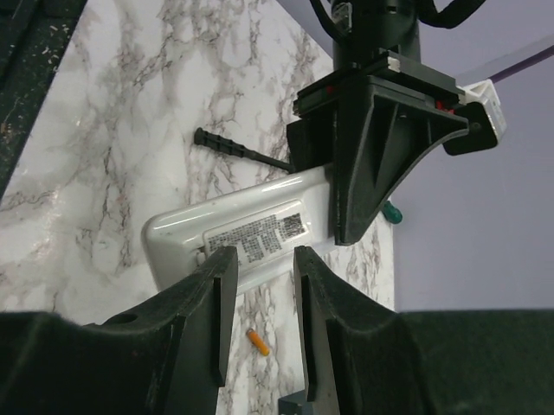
[request] how far left or right do the fingers have to go to be in line with the orange battery
[reply] left 0.022 m
[request] What is the forward (approach-axis) distance from the jaw tips to the orange battery?
[reply] 0.070 m
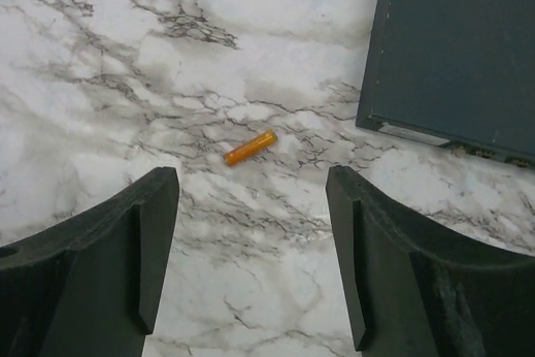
[request] how far left or right do the fingers have to go to be in line with the orange battery
[reply] right 0.006 m
[request] What is the forward (approach-axis) distance from the jaw tips to the orange battery?
[reply] 0.107 m
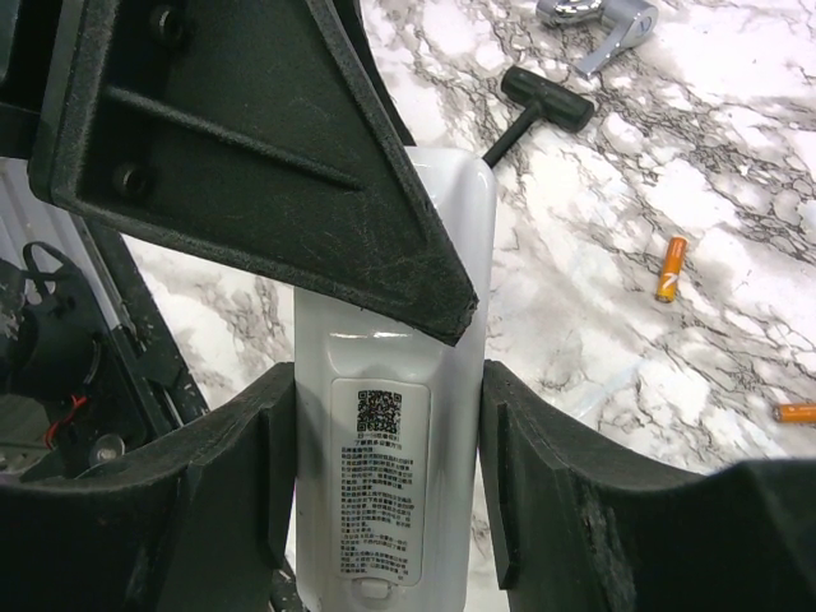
[request] how far left or right do the fingers have to go to be in line with the orange battery at (676, 254)
[reply] right 0.176 m
[request] What is the forward (approach-axis) distance from the jaw tips to the orange battery at (676, 254)?
[reply] 0.149 m
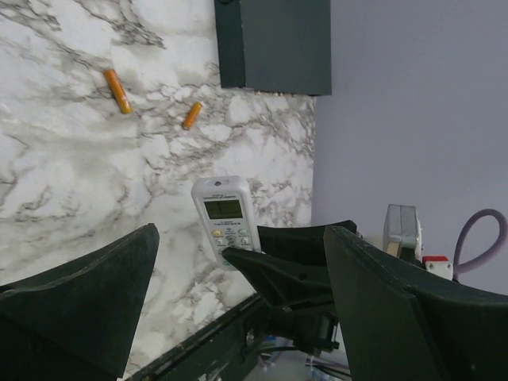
[request] how far left or right do the fingers have to go to be in line with the white remote control
[reply] left 0.021 m
[request] What is the forward (approach-axis) distance from the jaw tips to the white remote control?
[reply] 0.083 m
